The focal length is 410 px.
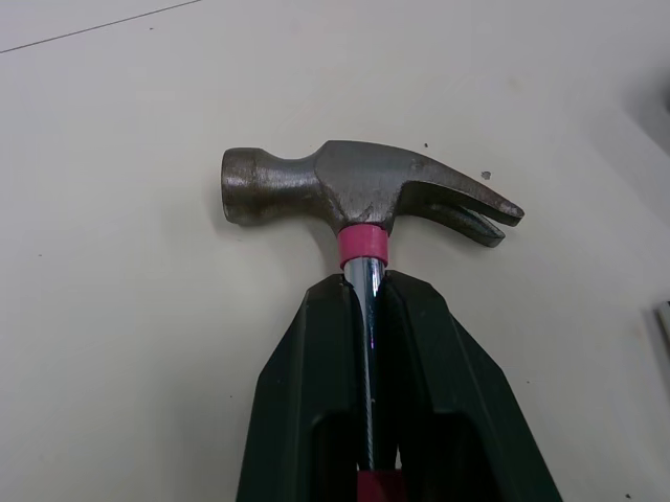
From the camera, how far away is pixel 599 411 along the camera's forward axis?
93mm

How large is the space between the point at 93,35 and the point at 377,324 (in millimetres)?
155

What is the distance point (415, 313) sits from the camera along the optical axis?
2.96 inches

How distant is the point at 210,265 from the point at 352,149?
0.048 m

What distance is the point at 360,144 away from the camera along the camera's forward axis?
10.8 cm

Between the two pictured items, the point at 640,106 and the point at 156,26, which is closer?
the point at 640,106

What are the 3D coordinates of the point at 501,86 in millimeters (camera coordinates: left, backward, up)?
(-57, -139, 57)

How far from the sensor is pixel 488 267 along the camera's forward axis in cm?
10.8

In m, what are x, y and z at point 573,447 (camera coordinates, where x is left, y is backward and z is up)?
(-0.052, -0.089, -0.042)

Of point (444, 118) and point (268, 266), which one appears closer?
point (268, 266)

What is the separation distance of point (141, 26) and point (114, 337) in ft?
0.404

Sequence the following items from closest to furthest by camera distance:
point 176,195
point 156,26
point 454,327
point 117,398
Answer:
1. point 454,327
2. point 117,398
3. point 176,195
4. point 156,26

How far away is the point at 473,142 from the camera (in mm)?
128

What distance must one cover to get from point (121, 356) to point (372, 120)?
9.8 cm

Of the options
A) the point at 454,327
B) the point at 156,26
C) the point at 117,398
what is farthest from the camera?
the point at 156,26

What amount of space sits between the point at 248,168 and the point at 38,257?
0.063 metres

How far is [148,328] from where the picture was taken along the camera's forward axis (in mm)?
101

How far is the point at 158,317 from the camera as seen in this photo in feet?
0.337

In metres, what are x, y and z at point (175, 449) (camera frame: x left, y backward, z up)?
(0.034, -0.089, -0.042)

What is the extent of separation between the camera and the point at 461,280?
10.7cm

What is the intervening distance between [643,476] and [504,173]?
0.265 ft

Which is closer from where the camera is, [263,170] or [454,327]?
[454,327]

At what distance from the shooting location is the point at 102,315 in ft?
0.339
